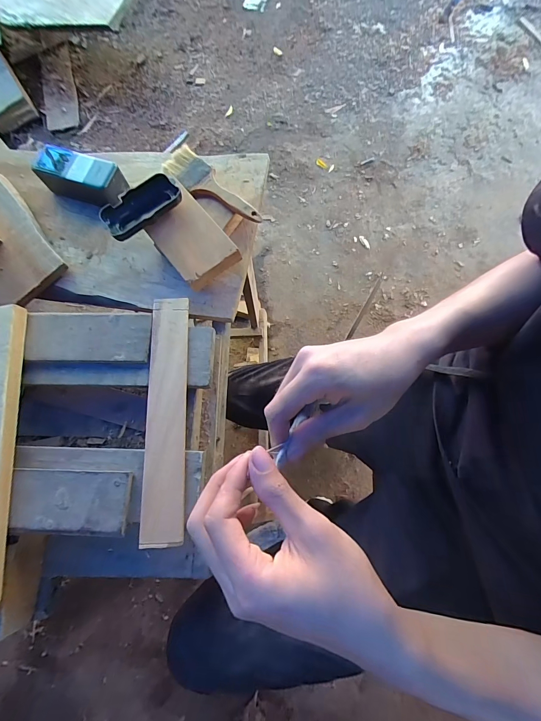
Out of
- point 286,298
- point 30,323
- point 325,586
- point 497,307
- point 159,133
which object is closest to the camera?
point 325,586

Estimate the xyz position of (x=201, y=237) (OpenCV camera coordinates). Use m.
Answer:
(-0.096, -0.170, 0.457)

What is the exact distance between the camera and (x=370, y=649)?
18.5 cm

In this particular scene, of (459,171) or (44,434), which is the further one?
(459,171)

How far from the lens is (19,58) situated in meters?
1.34

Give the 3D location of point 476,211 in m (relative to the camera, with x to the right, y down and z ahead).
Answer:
(0.786, -0.568, 1.256)

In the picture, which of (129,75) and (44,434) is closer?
(44,434)

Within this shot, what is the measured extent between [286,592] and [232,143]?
1.59 meters

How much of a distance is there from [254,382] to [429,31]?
1.91 metres

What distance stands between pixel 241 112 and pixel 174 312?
1387mm

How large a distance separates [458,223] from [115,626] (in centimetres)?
172.0

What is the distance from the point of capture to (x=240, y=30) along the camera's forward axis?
149.6cm

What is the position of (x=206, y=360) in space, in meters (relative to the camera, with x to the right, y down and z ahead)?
(-0.081, 0.000, 0.420)

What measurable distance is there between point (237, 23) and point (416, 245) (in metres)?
1.33

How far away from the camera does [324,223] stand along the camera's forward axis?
4.175ft

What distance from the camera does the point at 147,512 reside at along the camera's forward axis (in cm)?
36.3

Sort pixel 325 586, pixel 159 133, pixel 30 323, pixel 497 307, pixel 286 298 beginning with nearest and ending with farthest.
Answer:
pixel 325 586 < pixel 497 307 < pixel 30 323 < pixel 286 298 < pixel 159 133

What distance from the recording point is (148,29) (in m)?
1.48

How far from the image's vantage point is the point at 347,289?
119.3 centimetres

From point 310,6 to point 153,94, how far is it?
0.87m

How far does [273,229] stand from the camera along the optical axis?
4.176ft

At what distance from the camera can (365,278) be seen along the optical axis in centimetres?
120.4

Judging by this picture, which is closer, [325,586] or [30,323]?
[325,586]
